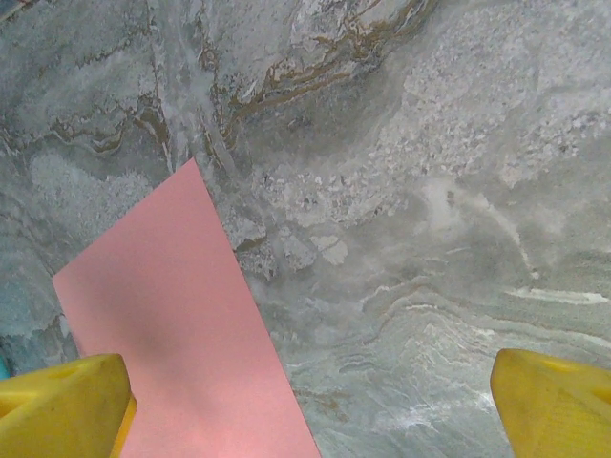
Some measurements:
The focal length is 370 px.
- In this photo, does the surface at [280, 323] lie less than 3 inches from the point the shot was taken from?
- No.
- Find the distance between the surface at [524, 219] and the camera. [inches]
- Approx. 4.4 inches.
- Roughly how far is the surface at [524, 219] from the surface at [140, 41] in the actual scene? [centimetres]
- Approx. 19.6 centimetres.
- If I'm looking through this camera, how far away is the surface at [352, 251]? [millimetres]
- Approx. 146 millimetres.
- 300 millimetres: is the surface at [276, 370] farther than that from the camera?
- No.
